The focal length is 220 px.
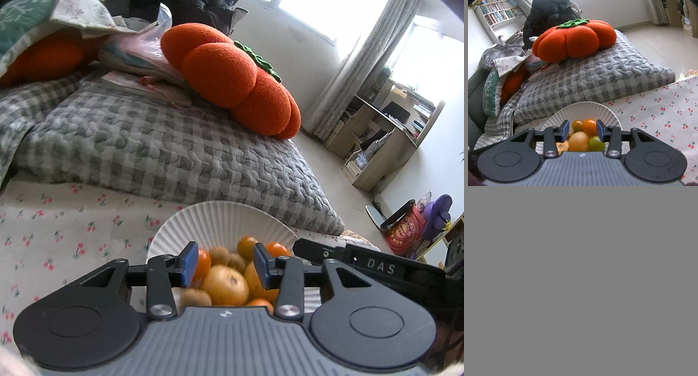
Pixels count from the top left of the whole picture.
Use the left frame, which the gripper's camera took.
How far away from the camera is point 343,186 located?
63.47 inches

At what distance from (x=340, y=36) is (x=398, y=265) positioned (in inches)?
101.47

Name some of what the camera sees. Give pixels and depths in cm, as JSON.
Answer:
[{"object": "large yellow-orange round fruit", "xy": [225, 285], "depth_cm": 19.3}, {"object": "white fluted paper plate", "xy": [220, 217], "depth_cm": 26.9}]

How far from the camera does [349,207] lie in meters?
1.41

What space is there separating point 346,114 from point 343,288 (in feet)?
8.04

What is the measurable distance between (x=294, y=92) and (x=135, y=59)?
209.5 cm

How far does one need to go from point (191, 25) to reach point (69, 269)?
442 mm

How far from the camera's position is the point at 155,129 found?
28.6 cm

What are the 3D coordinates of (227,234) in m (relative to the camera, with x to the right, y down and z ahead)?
(0.003, 0.044, 0.267)

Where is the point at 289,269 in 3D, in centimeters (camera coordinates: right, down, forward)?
(2.8, 3.2, 8.9)

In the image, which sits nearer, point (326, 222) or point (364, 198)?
point (326, 222)

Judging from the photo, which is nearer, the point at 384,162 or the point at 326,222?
the point at 326,222

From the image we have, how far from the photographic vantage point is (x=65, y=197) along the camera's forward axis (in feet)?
0.73

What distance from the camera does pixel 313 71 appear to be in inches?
73.24

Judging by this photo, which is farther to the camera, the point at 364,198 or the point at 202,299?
the point at 364,198

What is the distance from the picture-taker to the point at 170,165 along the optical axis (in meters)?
0.28

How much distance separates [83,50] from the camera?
301 millimetres

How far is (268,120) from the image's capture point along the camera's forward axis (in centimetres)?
37.3
